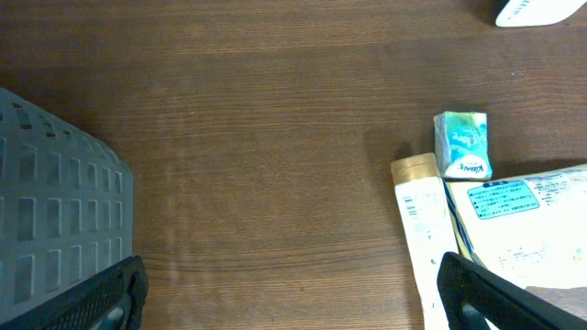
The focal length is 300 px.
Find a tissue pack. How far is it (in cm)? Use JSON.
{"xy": [464, 145], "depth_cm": 32.0}
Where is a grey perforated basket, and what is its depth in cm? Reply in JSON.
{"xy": [54, 211], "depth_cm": 20.7}
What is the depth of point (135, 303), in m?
0.090
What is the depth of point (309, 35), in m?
0.385
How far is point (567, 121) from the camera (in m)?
0.357
